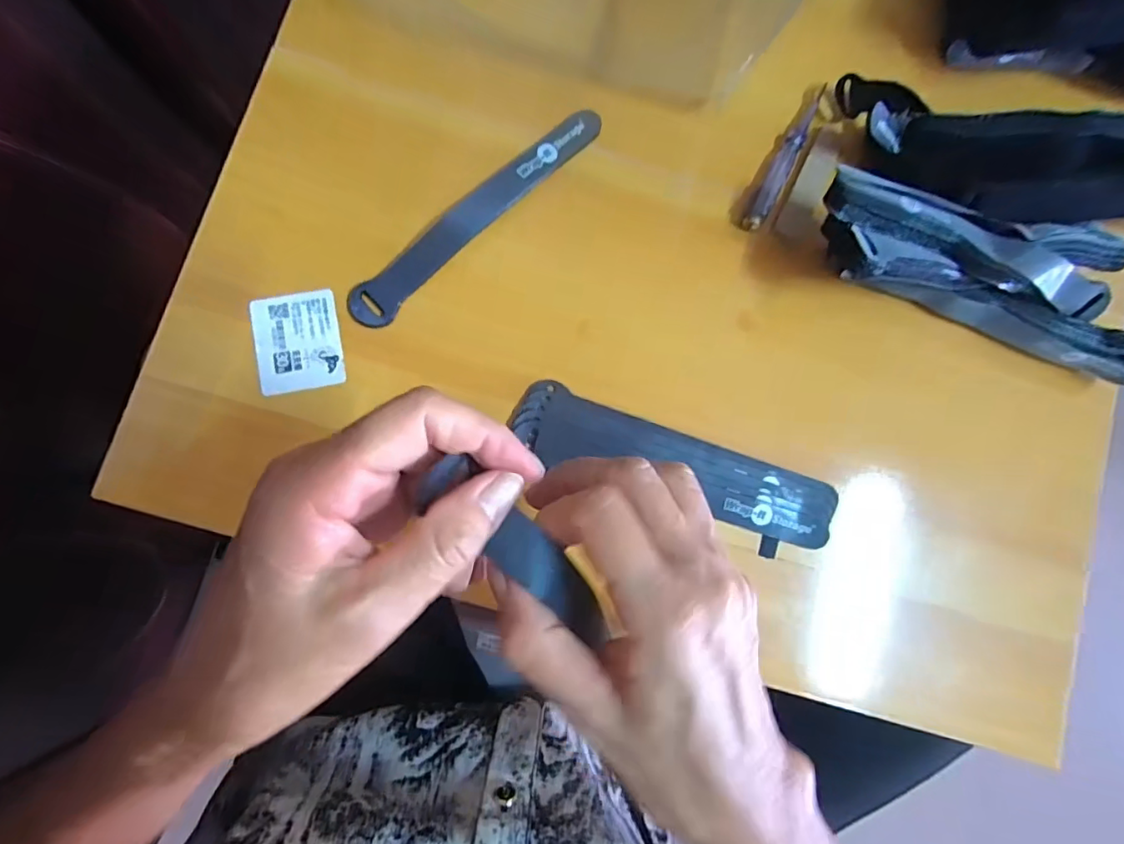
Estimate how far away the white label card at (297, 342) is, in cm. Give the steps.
Opposite edges: (291, 293), (306, 390)
Actual size across the line of sight ≈ 6.0 cm
Size in the image = √((306 − 291)² + (390 − 293)²) = 98 px
Focal length ≈ 530 px
Depth = focal length × actual size ÷ size in the image = 530 × 6.0 ÷ 98 = 32.4 cm
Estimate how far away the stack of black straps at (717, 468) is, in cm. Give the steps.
Opposite edges: (512, 414), (830, 533)
Actual size across the line of sight ≈ 20.9 cm
Size in the image = √((830 − 512)² + (533 − 414)²) = 340 px
Depth = focal length × actual size ÷ size in the image = 530 × 20.9 ÷ 340 = 32.6 cm
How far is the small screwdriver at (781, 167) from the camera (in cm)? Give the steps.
Opposite edges: (822, 85), (746, 230)
Actual size across the line of sight ≈ 11.0 cm
Size in the image = √((822 − 746)² + (230 − 85)²) = 164 px
Depth = focal length × actual size ÷ size in the image = 530 × 11.0 ÷ 164 = 35.5 cm
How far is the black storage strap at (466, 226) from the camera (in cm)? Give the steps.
Opposite edges: (354, 322), (589, 111)
Actual size across the line of sight ≈ 20.0 cm
Size in the image = √((589 − 354)² + (322 − 111)²) = 316 px
Depth = focal length × actual size ÷ size in the image = 530 × 20.0 ÷ 316 = 33.5 cm
